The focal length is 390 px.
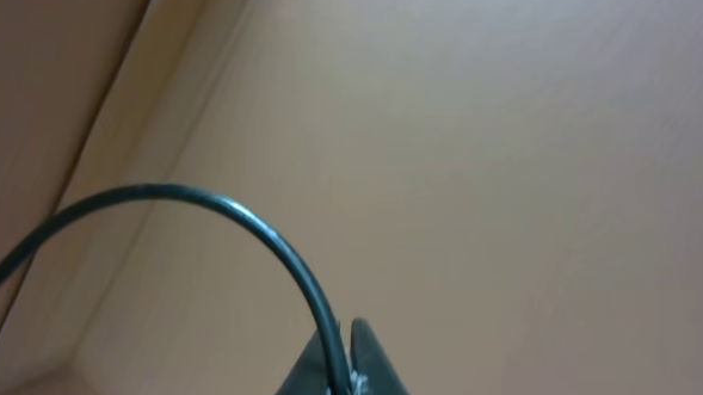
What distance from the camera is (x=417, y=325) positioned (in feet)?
1.242

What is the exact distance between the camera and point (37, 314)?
394 millimetres

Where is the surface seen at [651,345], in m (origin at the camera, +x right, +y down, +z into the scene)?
(0.256, 0.126, 0.327)

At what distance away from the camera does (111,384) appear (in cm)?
48.7

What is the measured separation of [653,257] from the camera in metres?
0.326

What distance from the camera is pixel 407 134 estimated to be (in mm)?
373

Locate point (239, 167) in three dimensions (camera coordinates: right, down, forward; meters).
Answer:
(-0.121, -0.032, 0.418)

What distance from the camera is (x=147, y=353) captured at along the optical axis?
1.542 ft

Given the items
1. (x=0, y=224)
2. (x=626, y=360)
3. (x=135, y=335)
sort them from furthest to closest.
1. (x=135, y=335)
2. (x=626, y=360)
3. (x=0, y=224)

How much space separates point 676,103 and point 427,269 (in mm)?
250

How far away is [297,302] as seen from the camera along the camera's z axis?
1.364 feet

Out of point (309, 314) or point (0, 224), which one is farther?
point (309, 314)

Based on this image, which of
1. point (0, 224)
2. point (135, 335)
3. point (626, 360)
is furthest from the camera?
point (135, 335)

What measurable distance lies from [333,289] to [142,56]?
0.286 meters

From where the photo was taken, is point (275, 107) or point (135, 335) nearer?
point (275, 107)

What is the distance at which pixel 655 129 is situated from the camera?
32.3 cm

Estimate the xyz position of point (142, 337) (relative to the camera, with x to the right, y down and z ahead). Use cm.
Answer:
(-25.7, 17.2, 47.0)

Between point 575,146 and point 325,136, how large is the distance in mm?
230

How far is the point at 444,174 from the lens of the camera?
366 millimetres

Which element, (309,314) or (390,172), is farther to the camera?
(309,314)

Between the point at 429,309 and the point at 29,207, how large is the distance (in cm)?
36.6

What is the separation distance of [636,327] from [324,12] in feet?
1.340

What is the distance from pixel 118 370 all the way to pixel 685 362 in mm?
602
